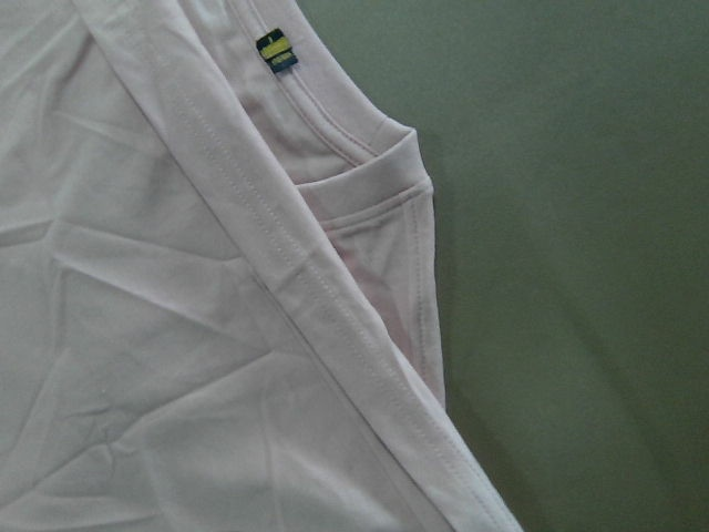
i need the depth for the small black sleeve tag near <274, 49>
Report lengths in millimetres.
207 mm
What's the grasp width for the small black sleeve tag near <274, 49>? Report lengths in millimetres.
12 mm
